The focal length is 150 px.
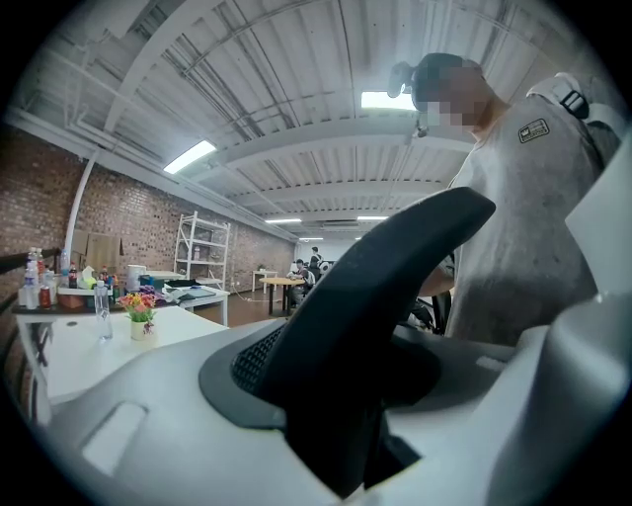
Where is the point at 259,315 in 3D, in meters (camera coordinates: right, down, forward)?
(-1.169, 1.288, 2.739)

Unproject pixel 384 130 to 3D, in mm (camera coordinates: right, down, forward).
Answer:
(784, -1414, 1383)

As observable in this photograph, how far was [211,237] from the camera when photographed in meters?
3.358

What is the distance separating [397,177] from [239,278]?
5.039m

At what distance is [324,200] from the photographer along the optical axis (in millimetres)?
4071

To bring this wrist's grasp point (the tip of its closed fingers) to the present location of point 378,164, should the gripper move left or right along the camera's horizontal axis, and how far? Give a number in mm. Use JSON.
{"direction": "right", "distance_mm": 1106}

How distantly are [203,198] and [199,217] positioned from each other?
490 mm

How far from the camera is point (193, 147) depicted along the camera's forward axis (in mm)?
1231

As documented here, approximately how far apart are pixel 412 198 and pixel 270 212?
4.373 m

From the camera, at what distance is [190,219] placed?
8.297 feet

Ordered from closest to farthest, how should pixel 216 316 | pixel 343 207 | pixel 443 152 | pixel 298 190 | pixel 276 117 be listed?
pixel 276 117, pixel 443 152, pixel 216 316, pixel 298 190, pixel 343 207

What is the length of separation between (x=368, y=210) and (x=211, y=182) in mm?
4484

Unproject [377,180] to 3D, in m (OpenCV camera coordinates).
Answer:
(1.289, -1.530, 2.909)

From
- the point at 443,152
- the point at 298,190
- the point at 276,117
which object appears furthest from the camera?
the point at 298,190

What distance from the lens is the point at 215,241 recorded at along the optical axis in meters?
3.472

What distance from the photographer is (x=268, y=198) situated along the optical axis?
361.7 centimetres

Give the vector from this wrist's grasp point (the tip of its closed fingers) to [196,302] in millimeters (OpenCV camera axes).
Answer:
(-1038, 383, 913)

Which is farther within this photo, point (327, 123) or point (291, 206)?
point (291, 206)

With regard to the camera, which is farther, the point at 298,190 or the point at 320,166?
the point at 298,190

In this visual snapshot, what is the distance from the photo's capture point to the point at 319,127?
158.6cm

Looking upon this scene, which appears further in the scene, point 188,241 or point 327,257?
point 327,257

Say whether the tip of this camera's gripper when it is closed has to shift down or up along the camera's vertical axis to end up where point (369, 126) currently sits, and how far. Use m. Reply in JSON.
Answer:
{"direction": "up", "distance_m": 1.559}

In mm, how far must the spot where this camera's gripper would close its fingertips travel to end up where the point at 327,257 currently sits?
4832

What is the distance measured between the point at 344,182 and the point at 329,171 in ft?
1.676

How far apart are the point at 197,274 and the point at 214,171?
2.341 metres

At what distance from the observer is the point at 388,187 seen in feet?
9.459

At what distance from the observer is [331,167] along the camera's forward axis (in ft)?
8.564
